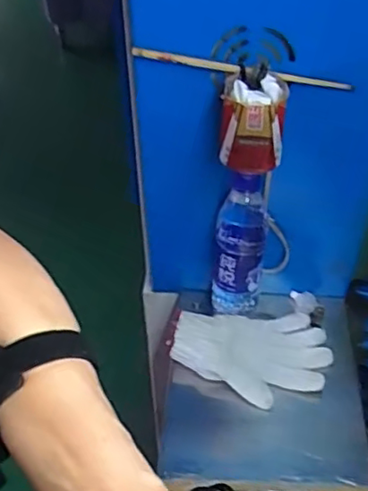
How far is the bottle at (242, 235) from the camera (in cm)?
74.7
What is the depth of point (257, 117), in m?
0.59
